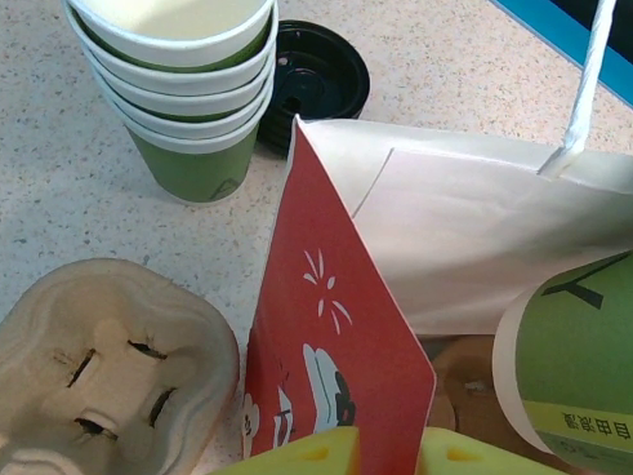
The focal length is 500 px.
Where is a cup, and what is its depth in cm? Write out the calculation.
Position in the image: (164, 13)
Endpoints: (80, 15), (268, 15)
Span in pixels = 268 - 80 = 188 px
Physical span ≈ 6.8 cm
Depth = focal length * physical span / span in pixels = 500 * 6.8 / 188 = 18.1 cm
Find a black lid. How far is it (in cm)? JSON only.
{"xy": [321, 74], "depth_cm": 36.9}
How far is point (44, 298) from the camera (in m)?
0.228
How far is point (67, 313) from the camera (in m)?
0.237
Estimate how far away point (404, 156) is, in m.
0.112
